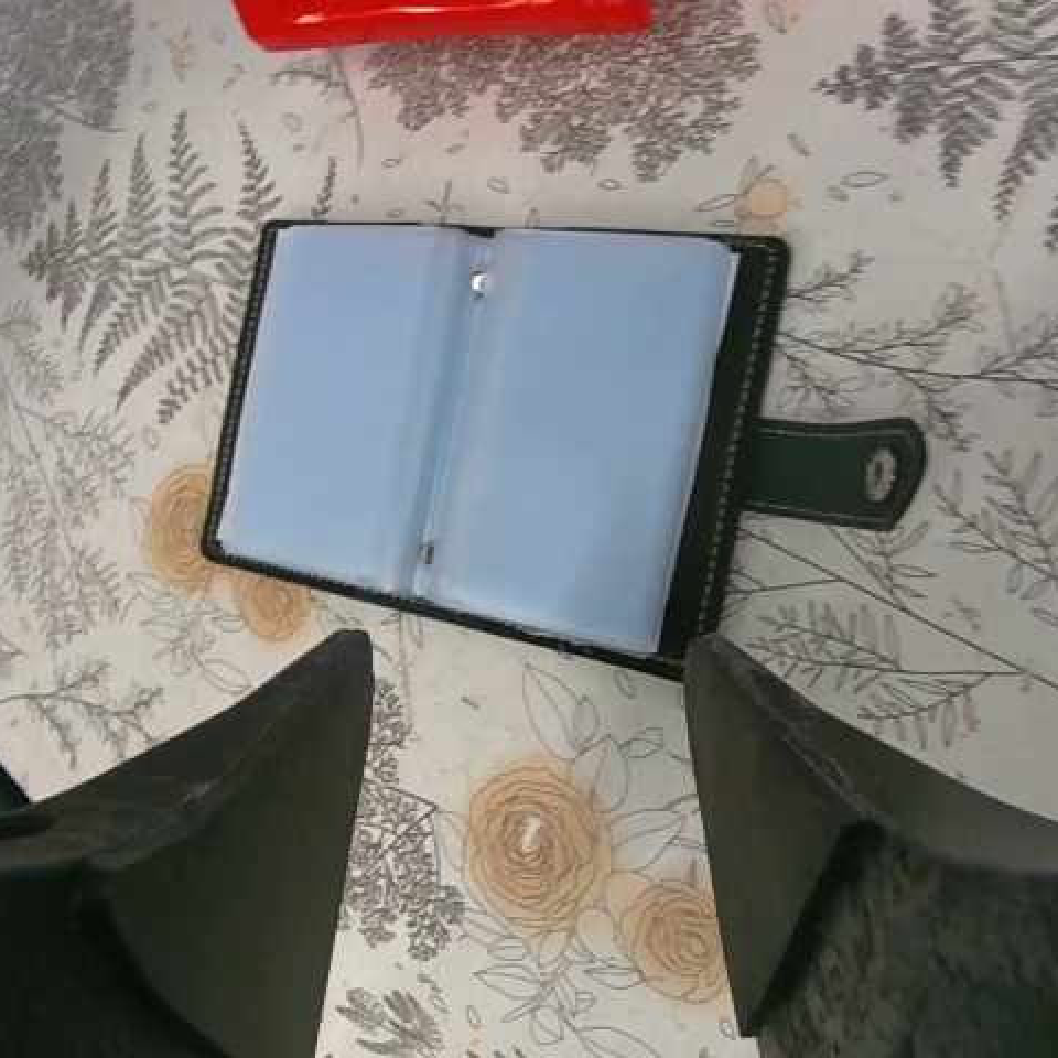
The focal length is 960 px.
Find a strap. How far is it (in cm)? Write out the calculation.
Location: (836, 474)
Opposite edges: (750, 474), (922, 474)
Size in the image = 922 − 750 = 172 px
Real size ≈ 3.6 cm
Depth = focal length × real size / size in the image = 960 × 3.6 / 172 = 20.1 cm
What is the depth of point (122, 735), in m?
0.30
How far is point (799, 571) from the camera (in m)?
0.21
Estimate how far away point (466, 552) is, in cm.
24.0
